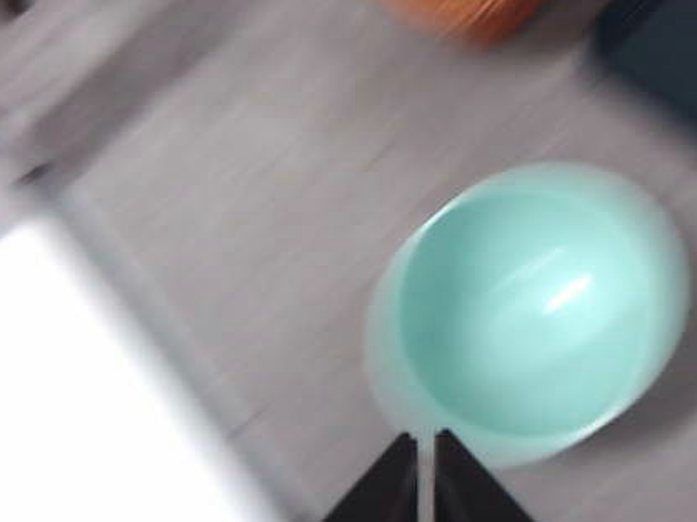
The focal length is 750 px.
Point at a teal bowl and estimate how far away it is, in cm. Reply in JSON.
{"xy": [529, 312], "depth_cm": 35.8}
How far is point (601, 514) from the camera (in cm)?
31.7
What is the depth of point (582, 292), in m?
0.346
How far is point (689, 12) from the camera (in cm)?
40.0
